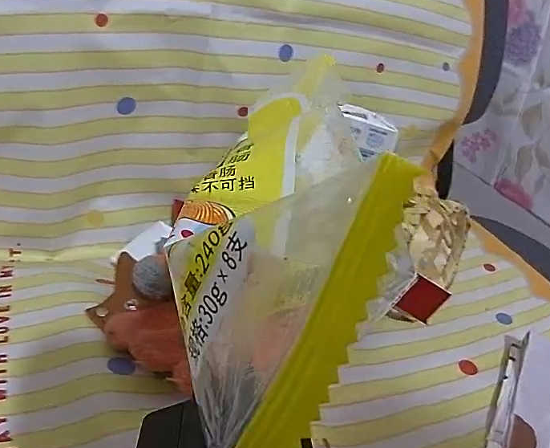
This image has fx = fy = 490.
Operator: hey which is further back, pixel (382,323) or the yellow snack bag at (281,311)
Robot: Pixel (382,323).
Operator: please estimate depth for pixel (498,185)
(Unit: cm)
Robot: About 73.5 centimetres.
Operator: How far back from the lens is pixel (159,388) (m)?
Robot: About 0.236 metres.
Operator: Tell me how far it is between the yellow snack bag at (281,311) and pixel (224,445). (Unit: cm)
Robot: About 2.4 centimetres.
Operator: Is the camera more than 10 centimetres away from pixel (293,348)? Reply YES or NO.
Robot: NO.
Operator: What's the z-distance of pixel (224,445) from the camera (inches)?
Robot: About 2.8 inches.
